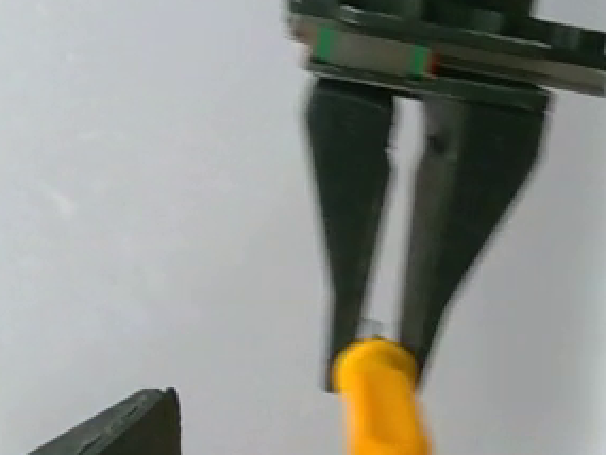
Input: For the log: distance between the orange-handled flat-blade screwdriver at <383, 439> and the spot at pixel <128, 224> in centimeters? Tell me briefly.
Output: Roughly 40.3 cm.
Input: Camera distance of the orange-handled flat-blade screwdriver at <383, 439> in centimeters? Tell me briefly.
Output: It's roughly 18.1 cm from the lens.
Input: Check whether the distance from the camera to the spot at pixel <273, 96> exceeds 100 cm.
Output: No.
